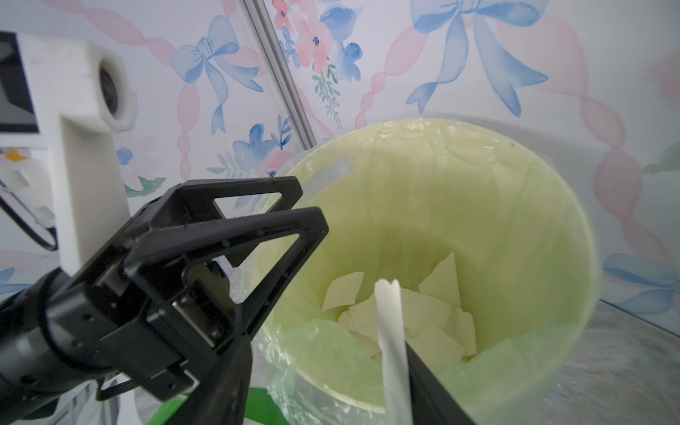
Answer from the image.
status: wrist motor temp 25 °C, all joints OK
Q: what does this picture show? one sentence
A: A black robot gripper beside a lined, pale bin with some flat light-coloured pieces inside, in front of floral wallpaper.
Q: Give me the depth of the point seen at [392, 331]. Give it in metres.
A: 0.086
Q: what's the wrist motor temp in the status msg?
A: The wrist motor temperature is 25 °C.
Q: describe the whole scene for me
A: A black robot gripper with a white camera-like part mounted on it is on the left, next to a round bin with a pale translucent liner. Some pale, flat pieces lie at the bottom of the bin, and a white strip sticks up in the foreground. The walls behind have a pattern of blue bows, pink ribbons and flowers.
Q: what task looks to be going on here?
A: It looks like a robot is putting pale scraps into a lined bin.
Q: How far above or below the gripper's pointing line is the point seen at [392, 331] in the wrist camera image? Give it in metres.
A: up 0.013
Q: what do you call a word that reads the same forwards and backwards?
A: It's called a palindrome.
